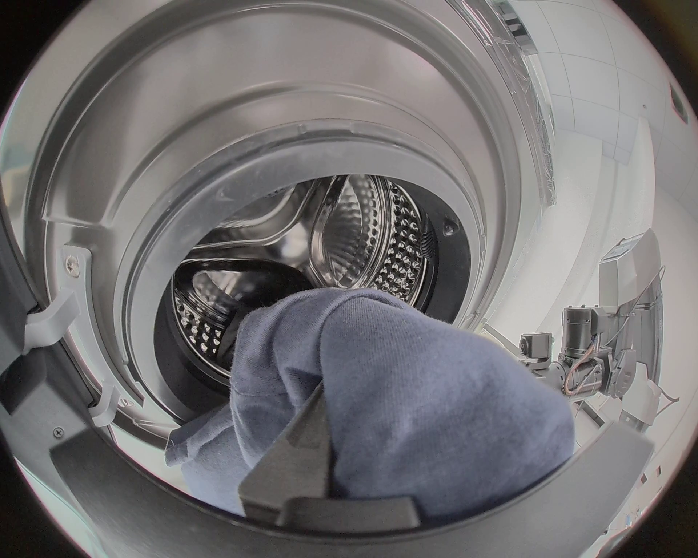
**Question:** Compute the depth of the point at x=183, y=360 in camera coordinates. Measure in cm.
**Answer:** Roughly 12.8 cm.

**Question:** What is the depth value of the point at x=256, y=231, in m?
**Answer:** Roughly 0.320 m.

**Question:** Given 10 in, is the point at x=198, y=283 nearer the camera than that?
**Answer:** No.

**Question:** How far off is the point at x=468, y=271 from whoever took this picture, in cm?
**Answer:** Roughly 16.7 cm.

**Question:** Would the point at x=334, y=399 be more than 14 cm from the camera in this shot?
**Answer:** No.

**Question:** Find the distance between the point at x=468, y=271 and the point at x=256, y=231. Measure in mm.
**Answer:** Roughly 335 mm.

